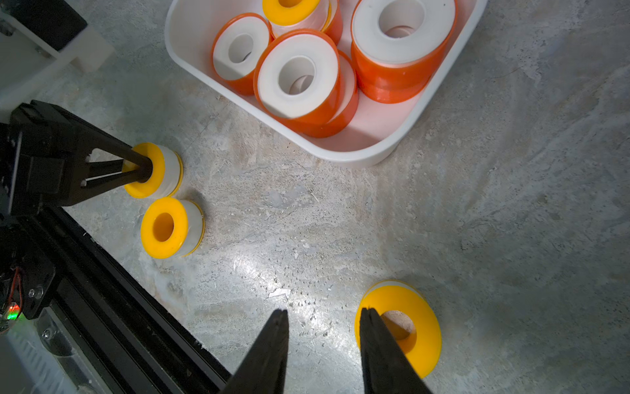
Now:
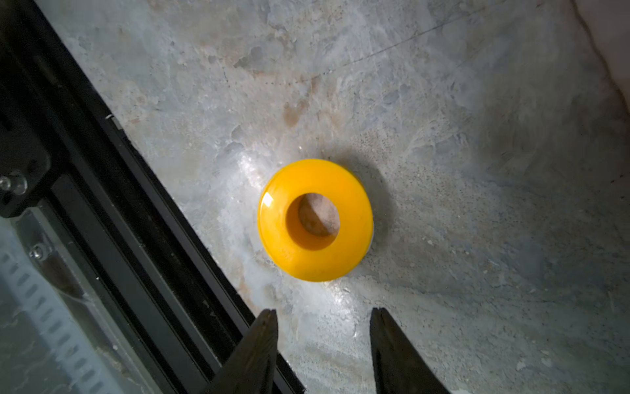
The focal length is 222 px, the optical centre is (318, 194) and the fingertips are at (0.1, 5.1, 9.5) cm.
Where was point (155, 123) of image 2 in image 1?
[106, 226]
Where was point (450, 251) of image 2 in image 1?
[241, 213]
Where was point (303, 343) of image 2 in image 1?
[193, 311]
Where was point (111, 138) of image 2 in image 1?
[86, 244]
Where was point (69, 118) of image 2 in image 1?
[66, 245]
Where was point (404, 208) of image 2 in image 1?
[216, 204]
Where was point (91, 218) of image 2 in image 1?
[76, 297]
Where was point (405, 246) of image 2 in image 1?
[223, 222]
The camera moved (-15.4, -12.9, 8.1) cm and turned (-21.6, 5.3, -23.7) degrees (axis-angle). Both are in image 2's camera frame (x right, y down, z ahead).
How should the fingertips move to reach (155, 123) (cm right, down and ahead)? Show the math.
Same point in image 1: (106, 226)
Lens distortion: small, but non-square pixels can throw off triangulation
Estimated depth ≈ 14.2 cm
Right of the camera ≈ -10.5 cm
Down from the camera ≈ -4.3 cm
From the fingertips = (right, down, depth) - fingertips = (-10.5, -4.3, 14.2) - (0.1, 5.1, 9.5) = (-10.6, -9.4, 4.7) cm
Is that point where the fingertips would close? no
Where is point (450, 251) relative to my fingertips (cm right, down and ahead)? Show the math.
Same point in image 1: (241, 213)
Lens distortion: small
With the camera's turn undone = (241, 213) rotated by (21.6, -5.3, 23.7) degrees = (228, 87)
Parallax in x = 228 - 450 = -222 px
Pixels from centre = 228 - 318 = -90 px
Depth = (focal length · move right - pixels from centre · move ahead) / parallax = (222 · (-15.4) - (-90) · 8.1) / (-222) = (-3418.8 - (-729)) / (-222) = -2689.8 / (-222) = 12.1 cm
Right of the camera ≈ 7.2 cm
Down from the camera ≈ 2.9 cm
From the fingertips = (right, down, depth) - fingertips = (7.2, 2.9, 12.1) - (0.1, 5.1, 9.5) = (7.1, -2.2, 2.6) cm
Is that point where the fingertips would close? no
